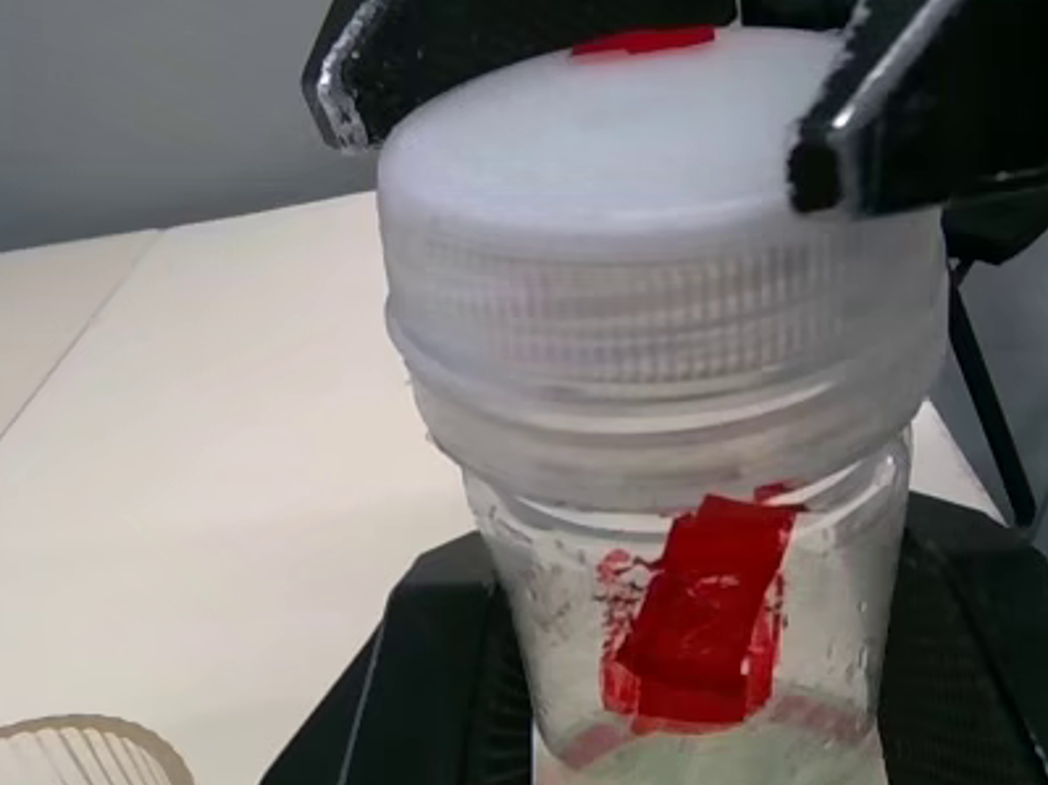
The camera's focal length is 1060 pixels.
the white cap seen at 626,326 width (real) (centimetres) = 3
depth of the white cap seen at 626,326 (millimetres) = 58
